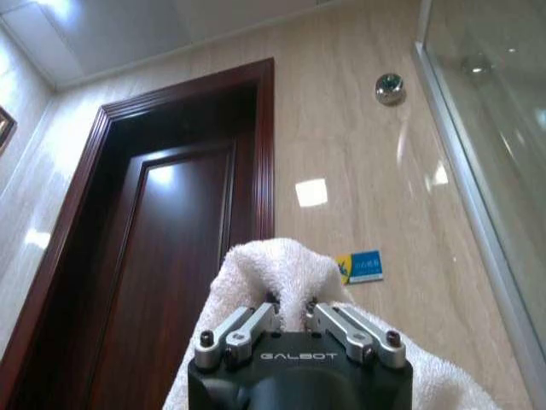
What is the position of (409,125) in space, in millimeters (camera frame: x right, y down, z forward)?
(414, -193, 849)

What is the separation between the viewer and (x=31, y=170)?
1208mm

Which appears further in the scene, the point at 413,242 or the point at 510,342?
the point at 413,242

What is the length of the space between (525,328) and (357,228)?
36.6cm

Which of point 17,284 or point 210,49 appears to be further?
point 210,49

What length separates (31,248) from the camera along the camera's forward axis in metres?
1.00

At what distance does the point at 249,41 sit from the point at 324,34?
1.091ft

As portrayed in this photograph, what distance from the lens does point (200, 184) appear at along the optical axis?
42.88 inches

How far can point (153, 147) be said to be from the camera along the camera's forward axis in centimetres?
122.9

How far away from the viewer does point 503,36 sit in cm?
57.9

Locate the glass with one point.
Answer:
[495,103]

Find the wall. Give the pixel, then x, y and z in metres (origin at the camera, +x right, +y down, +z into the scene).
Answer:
(341, 172), at (0.200, -0.086, 0.836)

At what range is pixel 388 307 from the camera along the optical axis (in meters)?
0.65

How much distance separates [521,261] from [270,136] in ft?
2.32

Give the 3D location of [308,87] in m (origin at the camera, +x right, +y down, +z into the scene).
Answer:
(0.123, -0.338, 1.023)

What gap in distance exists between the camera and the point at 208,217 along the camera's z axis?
1010 mm

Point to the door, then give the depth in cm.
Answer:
[163, 176], 115.6 cm

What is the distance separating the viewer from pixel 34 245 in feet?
3.30

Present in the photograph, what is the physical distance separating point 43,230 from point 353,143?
1143 mm

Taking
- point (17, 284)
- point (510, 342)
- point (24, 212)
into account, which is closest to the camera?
point (510, 342)
